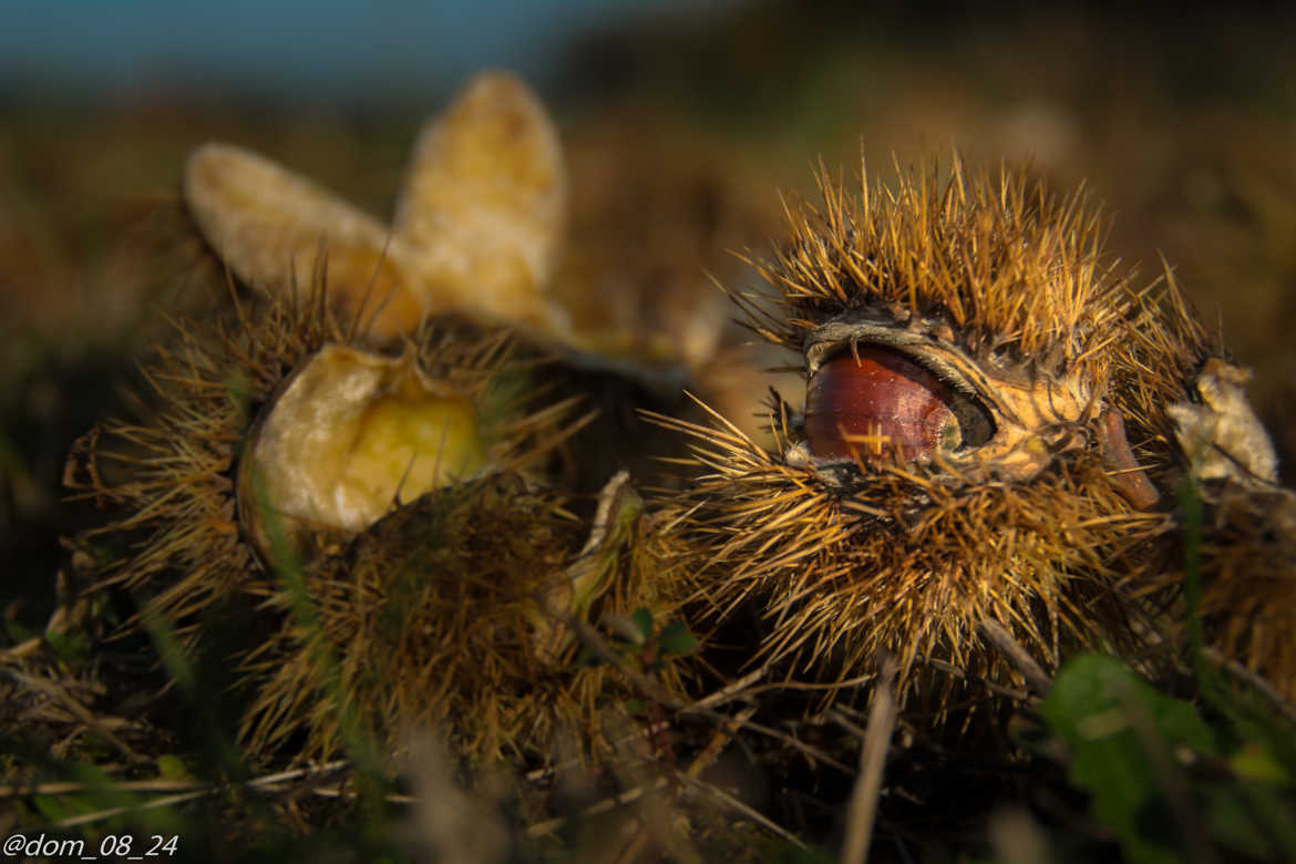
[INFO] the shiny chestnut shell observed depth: 0.153 m
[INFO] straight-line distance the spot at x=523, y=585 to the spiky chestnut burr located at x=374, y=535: 0.021 m
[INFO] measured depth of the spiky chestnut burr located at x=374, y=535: 0.157 m
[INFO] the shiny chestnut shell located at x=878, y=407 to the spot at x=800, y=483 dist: 0.013 m
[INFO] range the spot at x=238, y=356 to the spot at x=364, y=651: 0.044 m
